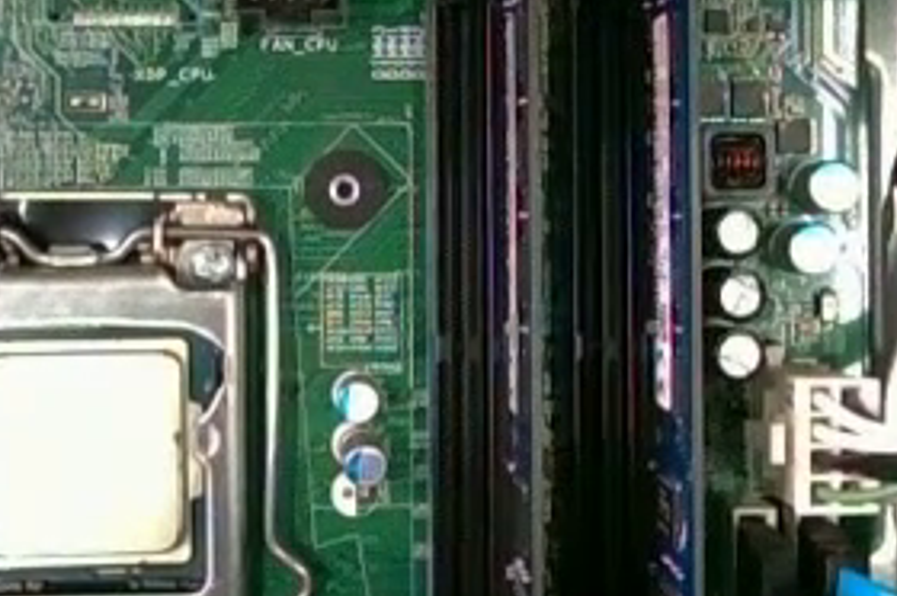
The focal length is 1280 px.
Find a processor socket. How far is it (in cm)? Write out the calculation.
Pixel: (88, 456)
Opposite edges: (78, 341), (78, 565)
Span in pixels = 565 - 341 = 224 px
True span ≈ 3.2 cm
Depth = focal length · true span / span in pixels = 1280 · 3.2 / 224 = 18.3 cm
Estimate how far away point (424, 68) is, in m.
0.192
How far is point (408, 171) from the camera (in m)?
0.192
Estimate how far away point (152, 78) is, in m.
0.190
